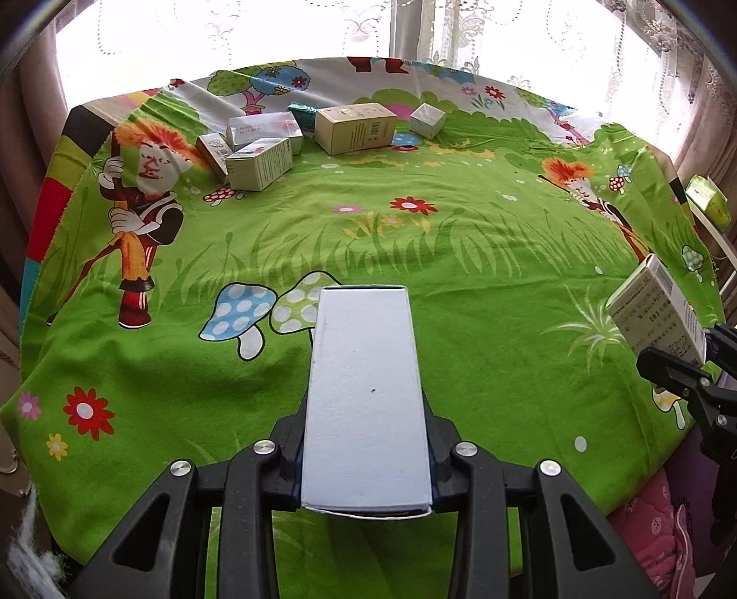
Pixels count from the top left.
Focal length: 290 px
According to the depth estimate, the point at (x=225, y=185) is 28.0 centimeters from the camera.
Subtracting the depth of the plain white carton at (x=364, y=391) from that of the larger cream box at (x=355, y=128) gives 23.2 centimeters.
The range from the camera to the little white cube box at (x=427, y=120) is 35.9 centimeters.
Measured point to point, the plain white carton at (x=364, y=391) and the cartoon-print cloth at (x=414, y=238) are 15.1 centimeters apart.
